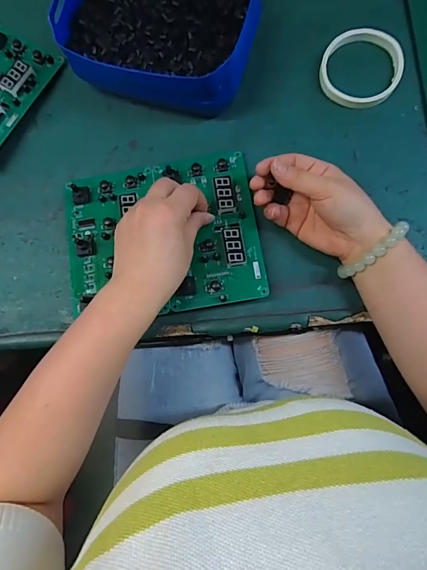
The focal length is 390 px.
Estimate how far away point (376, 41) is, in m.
0.423
